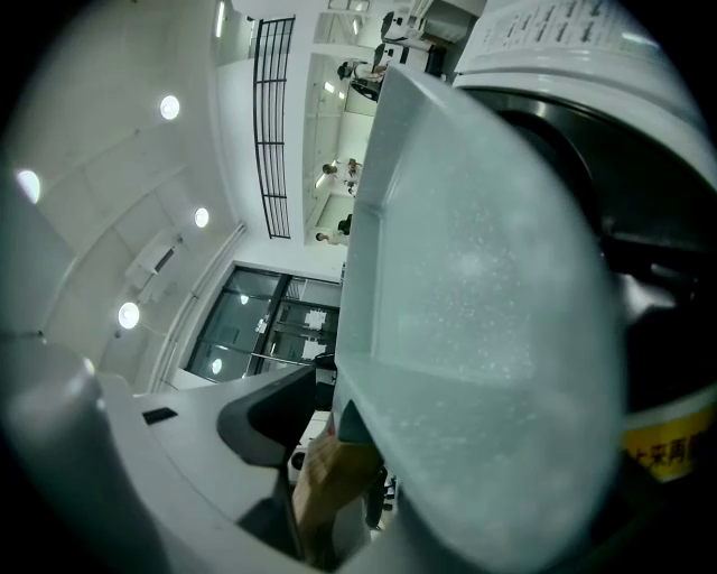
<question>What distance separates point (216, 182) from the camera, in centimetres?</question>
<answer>around 377.7 centimetres</answer>
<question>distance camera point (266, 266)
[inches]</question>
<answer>around 203.8 inches</answer>
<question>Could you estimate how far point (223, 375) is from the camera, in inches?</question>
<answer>around 137.3 inches</answer>
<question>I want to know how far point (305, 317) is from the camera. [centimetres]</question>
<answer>around 481.8 centimetres</answer>
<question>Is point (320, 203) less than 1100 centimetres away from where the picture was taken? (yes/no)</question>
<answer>yes</answer>
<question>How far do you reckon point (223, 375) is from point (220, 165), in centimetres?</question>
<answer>around 597.3 centimetres</answer>
